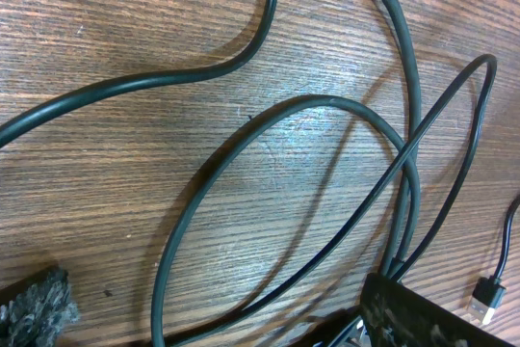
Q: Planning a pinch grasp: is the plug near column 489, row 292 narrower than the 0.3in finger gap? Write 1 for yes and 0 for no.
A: 0
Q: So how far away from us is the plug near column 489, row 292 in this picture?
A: Approx. 0.22m.
